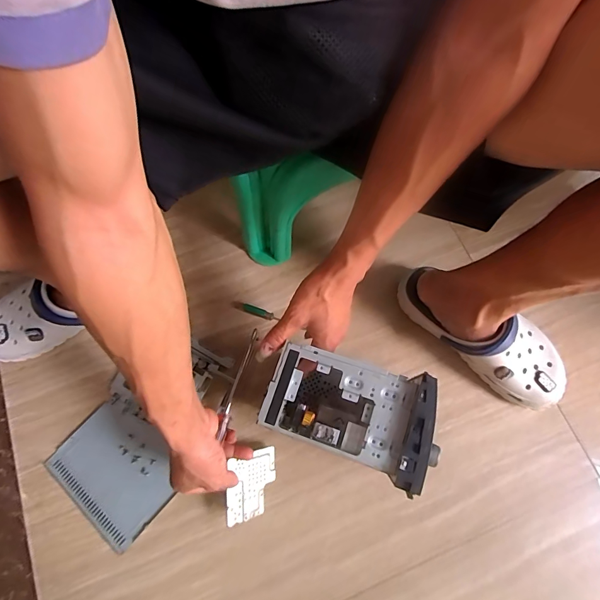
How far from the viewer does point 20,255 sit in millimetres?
341

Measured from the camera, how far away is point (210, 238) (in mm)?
646

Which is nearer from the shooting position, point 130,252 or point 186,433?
point 130,252

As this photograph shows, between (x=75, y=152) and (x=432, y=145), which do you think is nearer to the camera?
(x=75, y=152)

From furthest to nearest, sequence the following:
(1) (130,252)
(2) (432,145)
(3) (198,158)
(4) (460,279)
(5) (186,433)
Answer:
1. (4) (460,279)
2. (5) (186,433)
3. (3) (198,158)
4. (2) (432,145)
5. (1) (130,252)

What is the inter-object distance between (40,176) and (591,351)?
740mm

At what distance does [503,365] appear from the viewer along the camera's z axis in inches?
20.55

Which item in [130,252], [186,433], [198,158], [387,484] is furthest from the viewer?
[387,484]

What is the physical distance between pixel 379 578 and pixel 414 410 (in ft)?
0.96

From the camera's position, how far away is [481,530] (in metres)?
0.53

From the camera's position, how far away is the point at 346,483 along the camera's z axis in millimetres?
544

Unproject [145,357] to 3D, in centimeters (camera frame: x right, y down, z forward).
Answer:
(-12.8, 4.7, 31.0)

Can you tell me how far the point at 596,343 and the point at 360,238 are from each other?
0.49m

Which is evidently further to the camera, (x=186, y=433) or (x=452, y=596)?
(x=452, y=596)

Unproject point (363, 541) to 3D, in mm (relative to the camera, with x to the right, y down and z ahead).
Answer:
(89, 337, 525)

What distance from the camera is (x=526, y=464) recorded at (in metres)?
0.55

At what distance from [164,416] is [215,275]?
1.020ft

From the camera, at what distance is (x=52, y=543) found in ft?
1.71

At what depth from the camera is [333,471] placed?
548 mm

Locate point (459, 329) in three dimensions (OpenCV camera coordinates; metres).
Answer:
(0.216, 0.040, 0.511)

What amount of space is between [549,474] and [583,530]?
0.08 metres

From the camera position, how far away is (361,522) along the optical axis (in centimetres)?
53.2

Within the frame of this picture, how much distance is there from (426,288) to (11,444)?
25.66 inches
